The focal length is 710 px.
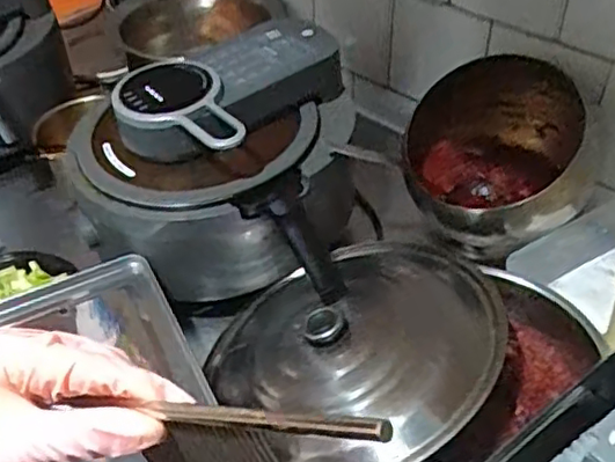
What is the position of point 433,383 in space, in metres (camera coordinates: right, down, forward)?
(0.107, 0.131, 0.615)

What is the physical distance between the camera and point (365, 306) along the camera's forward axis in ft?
2.36

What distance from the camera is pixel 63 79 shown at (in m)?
0.94

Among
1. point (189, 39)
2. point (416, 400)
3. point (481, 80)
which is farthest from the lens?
point (189, 39)

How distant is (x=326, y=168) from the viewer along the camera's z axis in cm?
76.8

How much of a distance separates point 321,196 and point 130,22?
550mm

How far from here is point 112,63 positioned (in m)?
1.17

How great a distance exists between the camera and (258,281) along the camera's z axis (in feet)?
2.61

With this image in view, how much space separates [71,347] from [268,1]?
2.889 ft

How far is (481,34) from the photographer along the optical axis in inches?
36.10

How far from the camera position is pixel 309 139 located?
781 mm

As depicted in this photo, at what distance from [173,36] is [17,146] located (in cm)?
33.4

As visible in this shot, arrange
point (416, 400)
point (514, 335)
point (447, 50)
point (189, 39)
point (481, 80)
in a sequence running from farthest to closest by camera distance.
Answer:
point (189, 39) → point (447, 50) → point (481, 80) → point (514, 335) → point (416, 400)

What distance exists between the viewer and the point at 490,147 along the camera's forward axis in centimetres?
89.6

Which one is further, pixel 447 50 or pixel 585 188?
pixel 447 50

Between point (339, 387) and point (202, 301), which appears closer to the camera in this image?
point (339, 387)

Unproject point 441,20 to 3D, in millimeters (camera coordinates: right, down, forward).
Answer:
(172, -273, 957)

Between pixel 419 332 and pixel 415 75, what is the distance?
46.1cm

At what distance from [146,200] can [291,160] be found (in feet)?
0.52

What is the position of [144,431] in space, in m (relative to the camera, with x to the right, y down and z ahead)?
(-0.068, 0.083, 0.288)

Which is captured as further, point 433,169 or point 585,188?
point 433,169

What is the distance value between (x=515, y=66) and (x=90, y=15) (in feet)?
2.55

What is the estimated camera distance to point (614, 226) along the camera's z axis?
0.85m
